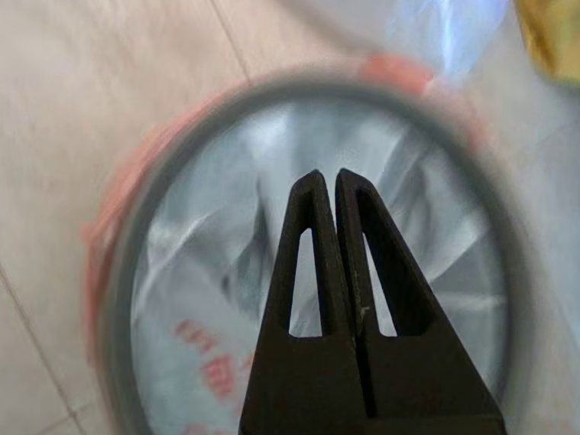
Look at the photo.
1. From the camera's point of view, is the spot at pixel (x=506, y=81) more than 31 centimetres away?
yes
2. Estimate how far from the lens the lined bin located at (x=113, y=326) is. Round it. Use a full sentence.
The picture puts the lined bin located at (x=113, y=326) at a depth of 21 centimetres.
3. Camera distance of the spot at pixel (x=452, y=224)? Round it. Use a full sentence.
Measured from the camera, the spot at pixel (x=452, y=224) is 33 centimetres away.
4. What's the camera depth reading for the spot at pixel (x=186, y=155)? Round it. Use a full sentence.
The spot at pixel (x=186, y=155) appears at a camera distance of 25 centimetres.
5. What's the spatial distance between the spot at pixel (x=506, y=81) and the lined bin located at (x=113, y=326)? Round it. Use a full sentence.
The spot at pixel (x=506, y=81) and the lined bin located at (x=113, y=326) are 72 centimetres apart.
